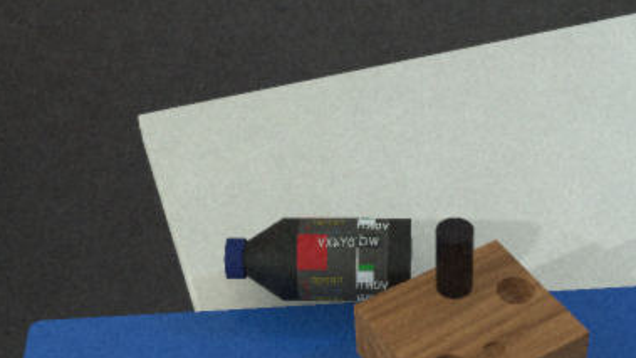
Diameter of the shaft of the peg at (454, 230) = 1.0 inches
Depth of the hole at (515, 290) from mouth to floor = 0.4 inches
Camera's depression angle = 40°
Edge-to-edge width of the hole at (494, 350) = 0.6 inches
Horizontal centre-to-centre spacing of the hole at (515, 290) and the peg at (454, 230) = 1.7 inches
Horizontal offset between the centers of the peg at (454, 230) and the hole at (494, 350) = 2.6 inches
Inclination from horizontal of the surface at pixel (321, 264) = 53°
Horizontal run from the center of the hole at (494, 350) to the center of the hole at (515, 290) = 2.3 inches
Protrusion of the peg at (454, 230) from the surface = 2.1 inches
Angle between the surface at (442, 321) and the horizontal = 0°
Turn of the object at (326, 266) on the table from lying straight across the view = 4°
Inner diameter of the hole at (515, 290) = 1.1 inches
